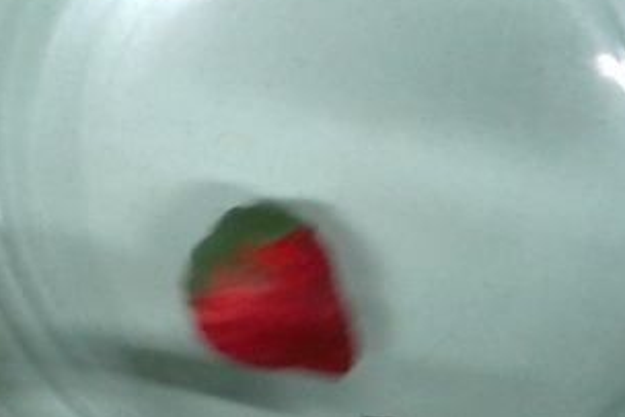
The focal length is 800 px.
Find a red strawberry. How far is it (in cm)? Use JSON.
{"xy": [264, 294], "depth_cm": 16.5}
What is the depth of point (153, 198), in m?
0.174
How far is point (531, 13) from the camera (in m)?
0.154
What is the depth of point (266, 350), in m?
0.169
